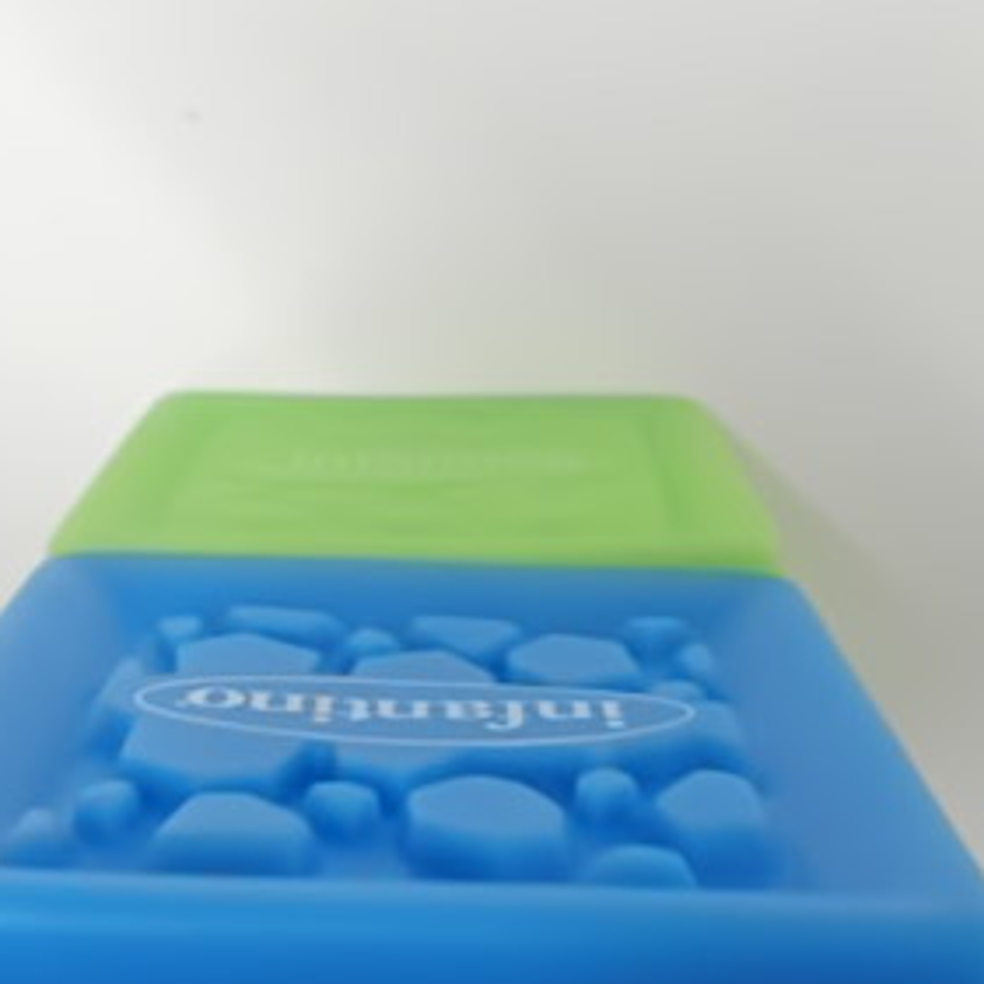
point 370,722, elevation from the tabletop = 8.1 cm.
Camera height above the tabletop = 17.2 cm.
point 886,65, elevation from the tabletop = 0.0 cm.
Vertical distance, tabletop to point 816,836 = 9.2 cm.
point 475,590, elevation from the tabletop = 5.6 cm.
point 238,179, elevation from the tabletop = 0.0 cm.
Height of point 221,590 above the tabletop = 5.8 cm.
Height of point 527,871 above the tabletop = 9.6 cm.
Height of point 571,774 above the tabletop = 8.7 cm.
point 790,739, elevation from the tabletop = 8.1 cm.
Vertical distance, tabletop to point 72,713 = 8.0 cm.
